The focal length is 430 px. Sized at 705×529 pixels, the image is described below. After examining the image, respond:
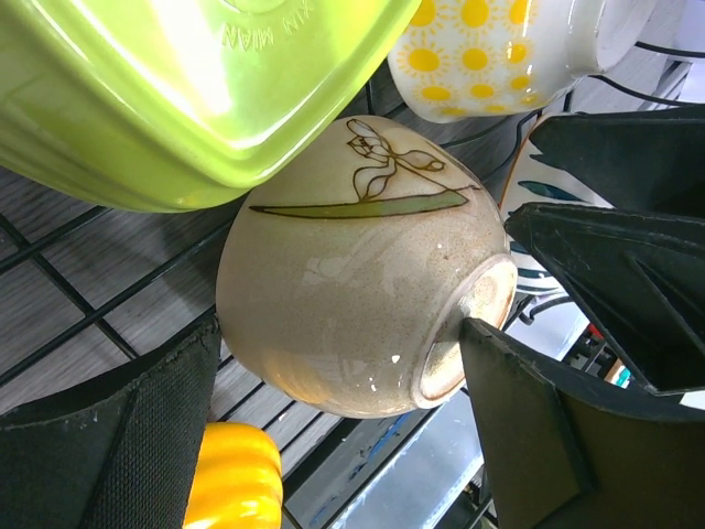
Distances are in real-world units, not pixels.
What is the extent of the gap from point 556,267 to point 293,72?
4.62 inches

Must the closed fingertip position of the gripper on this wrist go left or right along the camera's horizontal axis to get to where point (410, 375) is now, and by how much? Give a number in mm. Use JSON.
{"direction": "right", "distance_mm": 20}

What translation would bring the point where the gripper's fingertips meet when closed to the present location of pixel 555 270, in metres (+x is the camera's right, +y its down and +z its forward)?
(0.074, -0.017, 0.001)

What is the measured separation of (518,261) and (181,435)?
0.194m

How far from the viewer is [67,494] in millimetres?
63

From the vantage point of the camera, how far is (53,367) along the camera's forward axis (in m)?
0.140

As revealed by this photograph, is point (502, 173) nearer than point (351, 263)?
No

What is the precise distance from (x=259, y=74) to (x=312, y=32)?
12 millimetres

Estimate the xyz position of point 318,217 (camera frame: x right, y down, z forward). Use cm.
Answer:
(-1.0, -1.4, 12.2)

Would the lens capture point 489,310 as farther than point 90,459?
Yes

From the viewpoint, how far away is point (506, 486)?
0.332ft

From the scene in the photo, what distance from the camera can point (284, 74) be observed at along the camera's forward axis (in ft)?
0.231

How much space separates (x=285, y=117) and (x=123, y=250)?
9.2cm

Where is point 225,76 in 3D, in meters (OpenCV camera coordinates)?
(-0.019, -0.028, 0.064)

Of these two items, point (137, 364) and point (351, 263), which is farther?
point (351, 263)

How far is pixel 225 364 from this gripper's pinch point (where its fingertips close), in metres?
0.078

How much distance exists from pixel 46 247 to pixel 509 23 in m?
0.149

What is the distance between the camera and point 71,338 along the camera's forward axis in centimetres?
13.9

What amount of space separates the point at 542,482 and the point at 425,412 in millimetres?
354

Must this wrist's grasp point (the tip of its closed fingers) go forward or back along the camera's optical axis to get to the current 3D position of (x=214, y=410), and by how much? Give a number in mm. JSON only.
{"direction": "forward", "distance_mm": 57}

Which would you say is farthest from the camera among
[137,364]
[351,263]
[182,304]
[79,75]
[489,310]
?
[182,304]

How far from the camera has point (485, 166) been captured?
0.288m

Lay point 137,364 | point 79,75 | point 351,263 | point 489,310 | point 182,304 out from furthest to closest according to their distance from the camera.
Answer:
point 182,304 → point 489,310 → point 351,263 → point 137,364 → point 79,75

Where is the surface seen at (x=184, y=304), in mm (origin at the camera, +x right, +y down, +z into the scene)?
(-65, 15, 166)

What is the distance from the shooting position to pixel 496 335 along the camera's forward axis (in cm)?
11.8

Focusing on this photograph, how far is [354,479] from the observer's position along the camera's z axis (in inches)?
14.73

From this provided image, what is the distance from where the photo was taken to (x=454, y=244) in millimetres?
126
